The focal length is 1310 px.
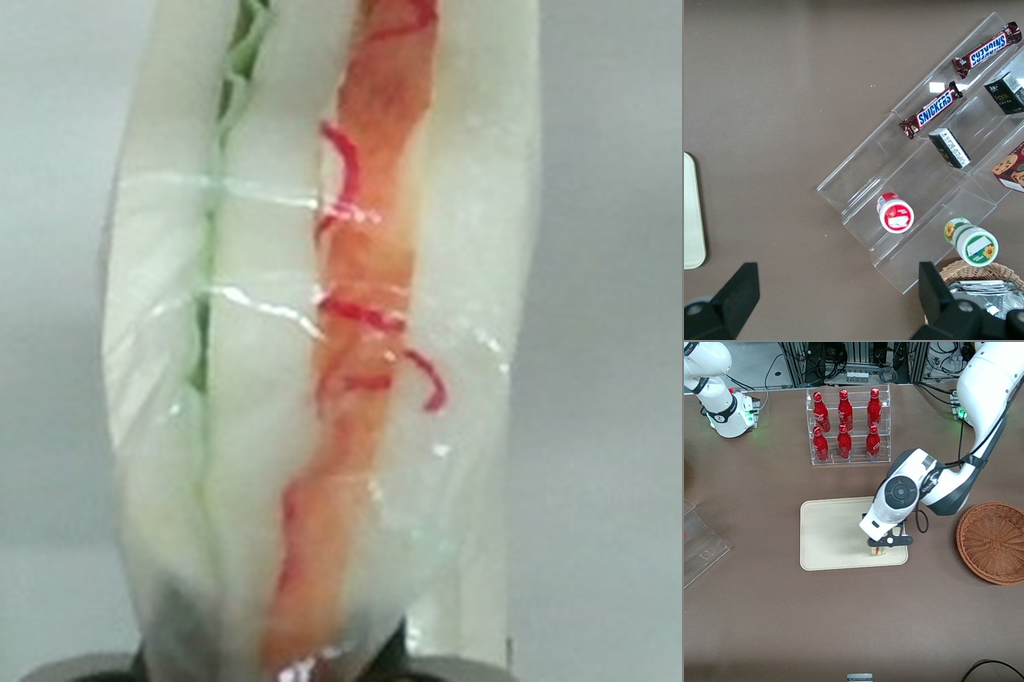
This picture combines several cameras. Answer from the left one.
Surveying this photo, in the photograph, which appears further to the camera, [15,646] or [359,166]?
[15,646]

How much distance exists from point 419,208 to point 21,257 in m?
0.168

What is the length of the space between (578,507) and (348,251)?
0.196 m

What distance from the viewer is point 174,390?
132 mm

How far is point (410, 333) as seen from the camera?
13.2 cm

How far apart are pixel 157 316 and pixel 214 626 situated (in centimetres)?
3.1

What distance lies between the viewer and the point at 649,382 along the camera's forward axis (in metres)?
0.301

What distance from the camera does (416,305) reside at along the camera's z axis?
5.23 inches

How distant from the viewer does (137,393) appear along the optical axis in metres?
0.133

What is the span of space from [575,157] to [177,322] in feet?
0.532

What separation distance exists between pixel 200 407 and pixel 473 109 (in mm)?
43

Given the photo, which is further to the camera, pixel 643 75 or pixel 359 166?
pixel 643 75

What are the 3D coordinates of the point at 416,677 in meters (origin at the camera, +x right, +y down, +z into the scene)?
(0.007, 0.031, 0.126)

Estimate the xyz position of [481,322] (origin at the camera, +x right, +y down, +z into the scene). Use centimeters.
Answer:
(1.4, -0.2, 13.4)

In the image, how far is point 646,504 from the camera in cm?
31.5

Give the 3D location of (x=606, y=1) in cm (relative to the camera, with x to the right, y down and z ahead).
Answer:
(5.5, -7.0, 26.2)

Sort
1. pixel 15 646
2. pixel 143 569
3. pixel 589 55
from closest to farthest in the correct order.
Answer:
pixel 143 569, pixel 589 55, pixel 15 646

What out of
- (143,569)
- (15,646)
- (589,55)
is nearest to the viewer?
(143,569)

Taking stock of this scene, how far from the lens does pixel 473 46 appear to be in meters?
0.145

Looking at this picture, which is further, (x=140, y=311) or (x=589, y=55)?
(x=589, y=55)

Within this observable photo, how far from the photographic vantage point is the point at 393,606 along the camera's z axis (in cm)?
12.9

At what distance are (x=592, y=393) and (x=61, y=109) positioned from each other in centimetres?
13.4

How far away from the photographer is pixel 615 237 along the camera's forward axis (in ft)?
0.934
